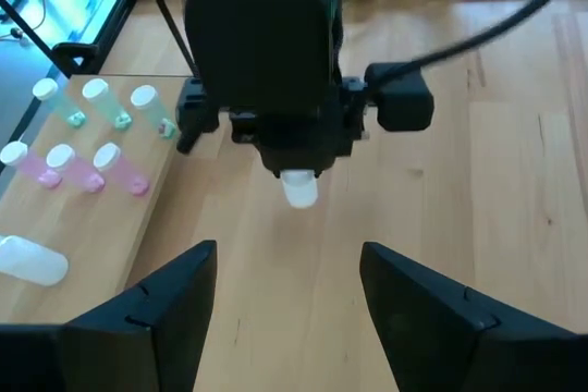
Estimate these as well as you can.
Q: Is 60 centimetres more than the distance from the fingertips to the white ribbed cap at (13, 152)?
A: Yes
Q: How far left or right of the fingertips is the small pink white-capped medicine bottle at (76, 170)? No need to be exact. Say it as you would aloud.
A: Left by nineteen centimetres
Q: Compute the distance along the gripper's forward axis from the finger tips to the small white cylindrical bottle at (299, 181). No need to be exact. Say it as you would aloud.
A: Twenty-two centimetres
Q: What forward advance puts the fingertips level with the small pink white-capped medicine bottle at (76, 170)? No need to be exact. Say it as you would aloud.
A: Twenty-five centimetres
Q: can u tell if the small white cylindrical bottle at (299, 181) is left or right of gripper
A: Right
